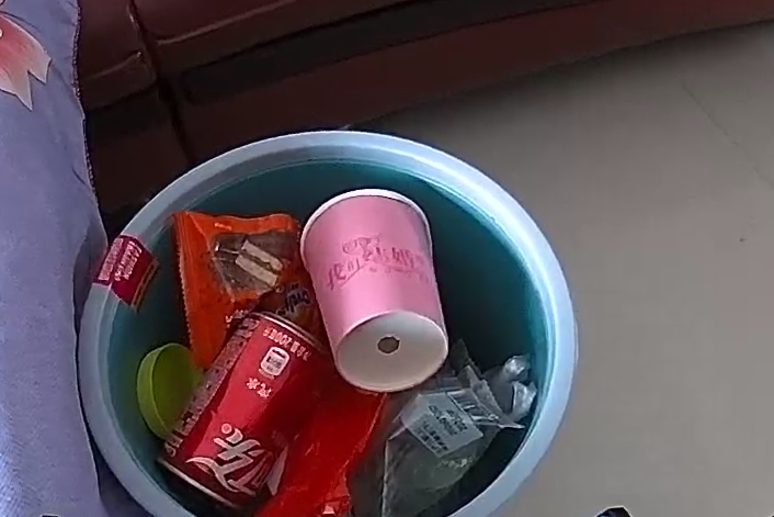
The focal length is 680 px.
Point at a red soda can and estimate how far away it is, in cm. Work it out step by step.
Position in the image: (239, 417)
Endpoints: (200, 493), (301, 326)
Size in pixels = √((301 - 200)² + (493 - 326)²) = 195 px
Actual size ≈ 9.5 cm
Distance = focal length · actual size / size in pixels = 680 · 9.5 / 195 = 33.1 cm
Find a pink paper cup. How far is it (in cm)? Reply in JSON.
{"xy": [375, 302], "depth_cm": 29.8}
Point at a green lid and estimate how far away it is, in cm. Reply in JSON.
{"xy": [159, 384], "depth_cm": 35.1}
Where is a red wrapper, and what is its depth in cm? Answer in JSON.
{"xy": [321, 472], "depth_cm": 30.4}
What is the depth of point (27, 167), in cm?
29.6
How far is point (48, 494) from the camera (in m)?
0.217
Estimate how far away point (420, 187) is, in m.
0.357
